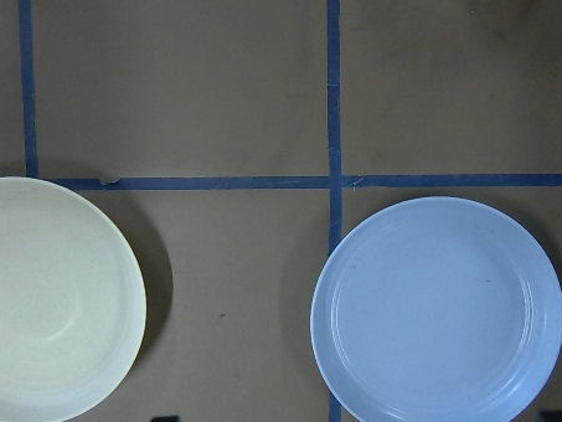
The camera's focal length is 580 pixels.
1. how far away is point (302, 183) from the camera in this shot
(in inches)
About 18.6 in.
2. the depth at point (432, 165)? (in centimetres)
About 46.4 cm.
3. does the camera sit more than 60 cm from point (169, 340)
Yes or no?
No.
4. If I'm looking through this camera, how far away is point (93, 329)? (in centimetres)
About 48.6 cm.
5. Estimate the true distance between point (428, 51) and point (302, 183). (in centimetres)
About 14.5 cm.
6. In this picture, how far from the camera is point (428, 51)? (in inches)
About 17.9 in.
